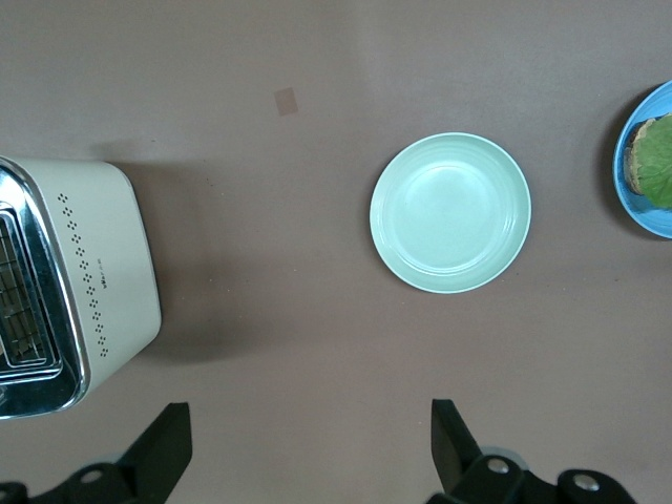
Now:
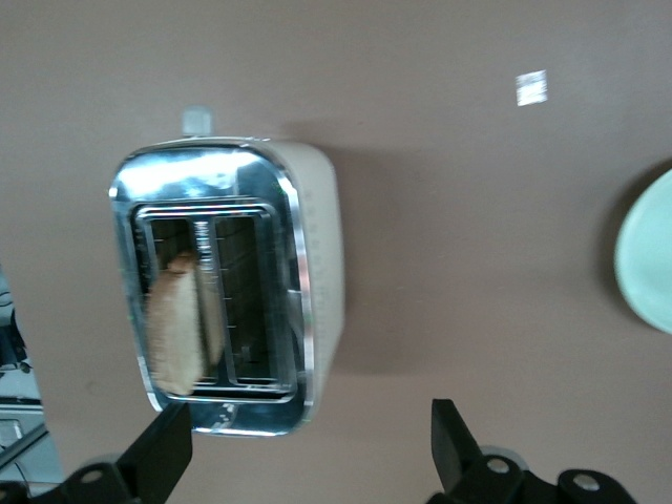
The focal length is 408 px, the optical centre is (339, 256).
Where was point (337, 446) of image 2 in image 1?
hidden
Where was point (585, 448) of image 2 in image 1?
[392, 404]
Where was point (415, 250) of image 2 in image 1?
[216, 245]
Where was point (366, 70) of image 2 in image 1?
[150, 96]
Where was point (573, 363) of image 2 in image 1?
[366, 329]
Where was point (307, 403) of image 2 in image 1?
[79, 377]
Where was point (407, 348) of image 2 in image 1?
[226, 333]
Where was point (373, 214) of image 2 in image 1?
[176, 217]
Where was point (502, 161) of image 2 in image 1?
[274, 162]
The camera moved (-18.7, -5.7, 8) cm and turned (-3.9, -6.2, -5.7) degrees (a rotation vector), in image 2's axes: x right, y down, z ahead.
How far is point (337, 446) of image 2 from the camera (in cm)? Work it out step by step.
Same point in image 1: hidden, so can't triangulate
Depth ≈ 55.4 cm
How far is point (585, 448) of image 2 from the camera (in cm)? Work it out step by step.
Same point in image 1: (392, 404)
Lens distortion: small
With the camera's turn undone = (392, 404) rotated by (3.9, 6.2, 5.7) degrees = (422, 382)
Disparity in x = 422 - 585 = -163 px
Pixels from centre = 422 - 339 = 83 px
Depth = (focal length · move right - pixels from centre · move ahead) / disparity = (408 · (-18.7) - 83 · 8) / (-163) = (-7629.6 - 664) / (-163) = -8293.6 / (-163) = 50.9 cm
